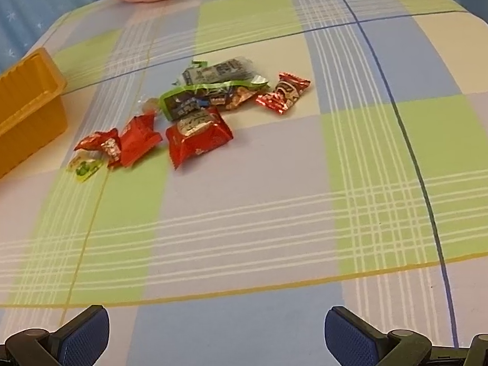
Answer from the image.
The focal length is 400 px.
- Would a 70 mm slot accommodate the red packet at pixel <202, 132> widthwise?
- Yes
